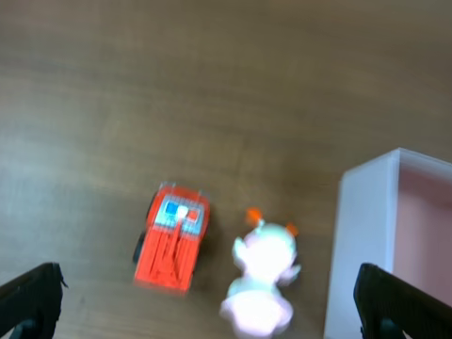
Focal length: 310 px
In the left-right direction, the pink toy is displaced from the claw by 1.7 inches right.
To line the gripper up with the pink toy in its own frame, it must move 6.4 inches down.
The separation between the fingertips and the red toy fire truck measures 6.6 inches.
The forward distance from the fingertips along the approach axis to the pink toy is 4.7 inches.
